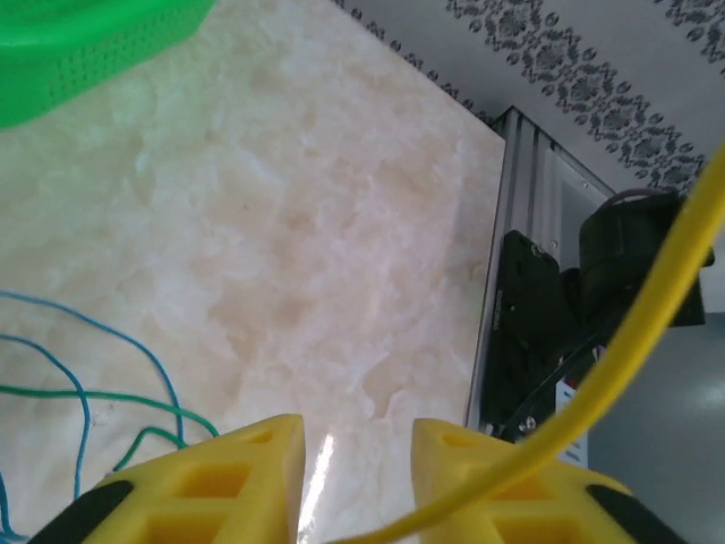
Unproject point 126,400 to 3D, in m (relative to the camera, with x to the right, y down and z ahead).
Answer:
(-0.113, 0.062, 0.218)

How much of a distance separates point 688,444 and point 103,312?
21.67 inches

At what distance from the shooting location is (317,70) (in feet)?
1.305

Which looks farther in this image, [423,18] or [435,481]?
[423,18]

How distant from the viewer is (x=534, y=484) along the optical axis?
0.066 metres

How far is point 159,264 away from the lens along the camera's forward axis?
254 mm

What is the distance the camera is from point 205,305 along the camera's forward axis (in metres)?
0.258

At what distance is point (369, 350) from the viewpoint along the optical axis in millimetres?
304

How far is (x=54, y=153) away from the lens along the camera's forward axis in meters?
0.249

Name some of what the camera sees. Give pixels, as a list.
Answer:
- yellow cable [634,341]

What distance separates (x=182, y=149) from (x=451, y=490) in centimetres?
28.6

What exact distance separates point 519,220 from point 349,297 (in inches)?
9.60

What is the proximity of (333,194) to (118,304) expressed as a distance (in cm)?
17.4

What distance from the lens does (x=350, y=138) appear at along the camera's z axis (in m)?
0.382

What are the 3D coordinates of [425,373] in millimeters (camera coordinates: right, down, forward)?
(51, 70, 320)

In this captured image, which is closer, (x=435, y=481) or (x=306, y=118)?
(x=435, y=481)

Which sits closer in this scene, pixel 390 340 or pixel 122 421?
pixel 122 421

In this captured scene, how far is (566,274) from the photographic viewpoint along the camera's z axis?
34.6 centimetres
